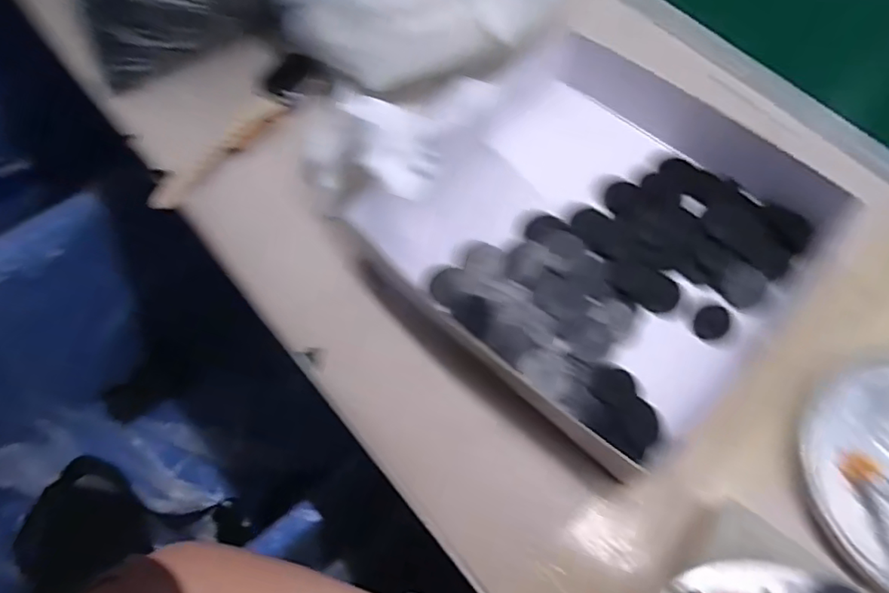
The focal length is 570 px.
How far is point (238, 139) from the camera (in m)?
0.38
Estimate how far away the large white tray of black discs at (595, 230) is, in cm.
34.0
